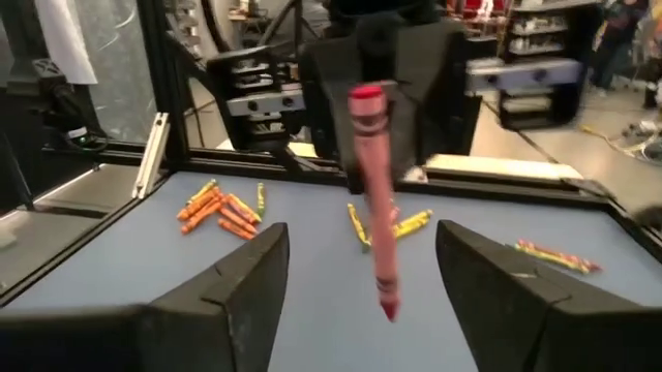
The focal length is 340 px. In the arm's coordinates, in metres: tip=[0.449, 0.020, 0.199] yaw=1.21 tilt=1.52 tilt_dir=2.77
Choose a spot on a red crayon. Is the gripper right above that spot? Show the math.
Red crayon: pixel (374, 196)
Going straight down, the gripper lands at: (362, 241)
Error right in the picture ≈ 0.003 m
Error up in the picture ≈ 0.000 m
Picture right, in the arm's axes = (cos(yaw), sin(yaw)) = (cos(1.21), sin(1.21)) = (0.353, 0.936)
Picture up, in the arm's axes = (-sin(yaw), cos(yaw)) = (-0.936, 0.353)
Move = error right × picture right + error up × picture up = 0.003 × (0.353, 0.936) + 0.000 × (-0.936, 0.353) = (0.001, 0.003) m
Goal = tip + move = (0.449, 0.020) + (0.001, 0.003) = (0.450, 0.023) m
Length of the move = √(0.001² + 0.003²) = 0.003 m
Lined up (within 0.02 m)? 0.003 < 0.02, so yes
